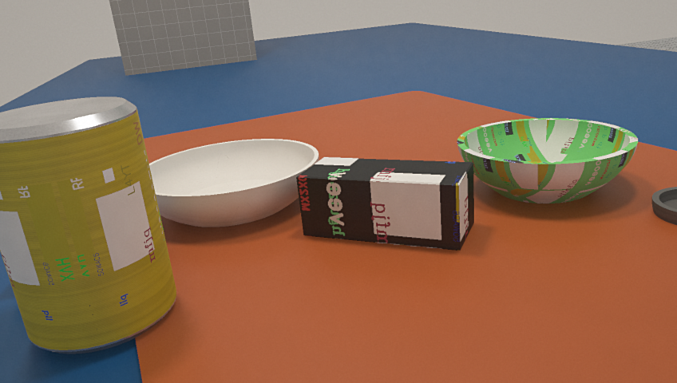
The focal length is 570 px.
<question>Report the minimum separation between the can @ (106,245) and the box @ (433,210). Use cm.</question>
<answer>About 9.2 cm</answer>
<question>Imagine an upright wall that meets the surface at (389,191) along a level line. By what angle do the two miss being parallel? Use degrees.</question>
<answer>About 0°</answer>
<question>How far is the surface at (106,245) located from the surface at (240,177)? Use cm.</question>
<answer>About 23.8 cm</answer>
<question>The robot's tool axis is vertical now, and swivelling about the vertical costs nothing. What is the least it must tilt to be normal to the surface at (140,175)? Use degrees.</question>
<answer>About 90°</answer>
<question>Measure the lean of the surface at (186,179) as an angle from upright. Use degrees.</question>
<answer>About 44°</answer>
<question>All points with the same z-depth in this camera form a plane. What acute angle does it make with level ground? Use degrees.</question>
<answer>About 70°</answer>
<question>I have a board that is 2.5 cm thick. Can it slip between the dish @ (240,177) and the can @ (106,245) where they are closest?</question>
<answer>Yep</answer>
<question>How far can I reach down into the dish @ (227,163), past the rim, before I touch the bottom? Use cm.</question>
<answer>About 3.0 cm</answer>
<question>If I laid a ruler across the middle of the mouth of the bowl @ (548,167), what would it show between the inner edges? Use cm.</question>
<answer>About 11.0 cm</answer>
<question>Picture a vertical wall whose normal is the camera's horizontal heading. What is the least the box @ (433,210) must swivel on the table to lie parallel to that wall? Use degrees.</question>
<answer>About 24°</answer>
